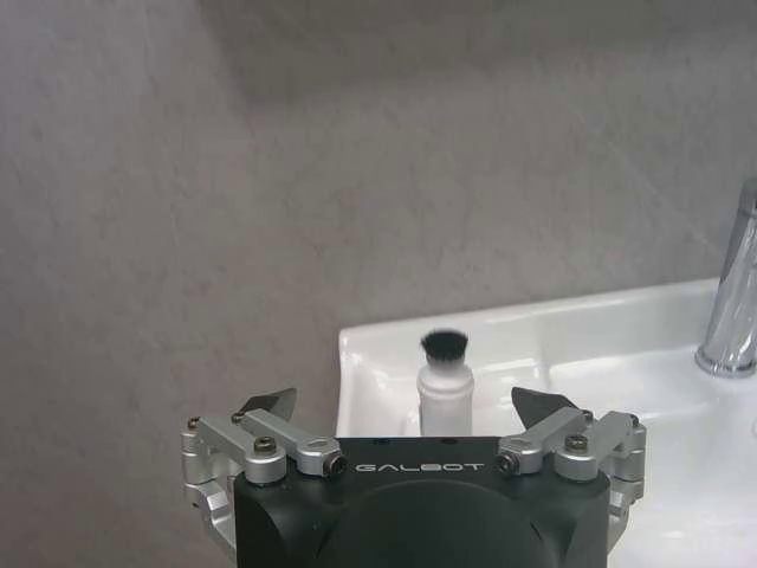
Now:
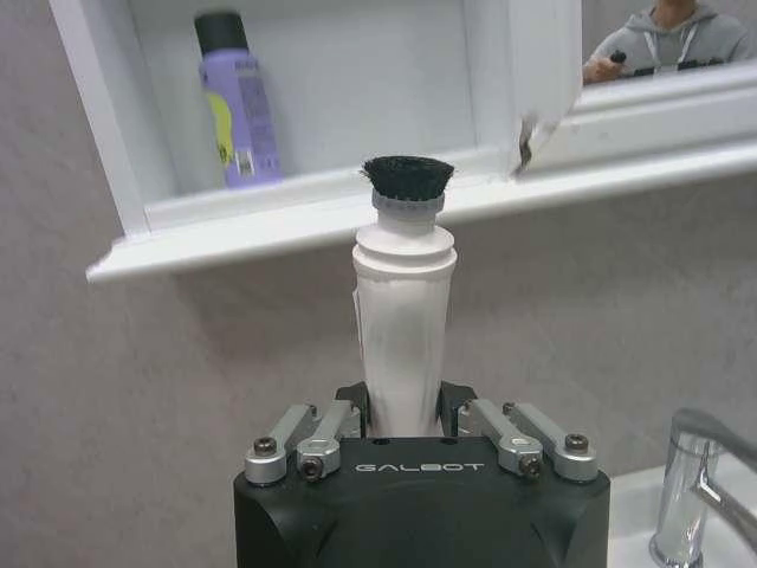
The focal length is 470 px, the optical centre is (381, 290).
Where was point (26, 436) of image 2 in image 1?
[51, 180]
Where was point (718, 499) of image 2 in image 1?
out of view
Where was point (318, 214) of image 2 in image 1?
out of view
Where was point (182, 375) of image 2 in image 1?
[204, 119]
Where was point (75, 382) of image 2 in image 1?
[96, 120]
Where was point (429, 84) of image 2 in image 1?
out of view
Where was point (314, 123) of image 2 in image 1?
out of view
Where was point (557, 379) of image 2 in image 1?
[611, 156]
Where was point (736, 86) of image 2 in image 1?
out of view
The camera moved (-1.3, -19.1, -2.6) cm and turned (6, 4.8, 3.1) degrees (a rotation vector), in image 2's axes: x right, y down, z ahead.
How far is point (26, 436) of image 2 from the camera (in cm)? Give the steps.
Match in image 1: (51, 180)
Lens distortion: small
With the camera's turn undone = (51, 180) rotated by (-6, -4.8, -3.1) degrees = (-10, 245)
Shift in y = 245 − 436 = -191 px
Pixels from centre = 245 − 290 = -45 px
Depth = (focal length × move down − pixels from centre × move ahead) ÷ shift = (470 × (-19.1) − (-45) × (-2.6)) ÷ (-191) = (-8977 − 117) ÷ (-191) = -9094 ÷ (-191) = 47.6 cm
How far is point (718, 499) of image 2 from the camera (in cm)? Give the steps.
Match in image 1: out of view, so can't triangulate
Depth by eye ≈ 44.3 cm
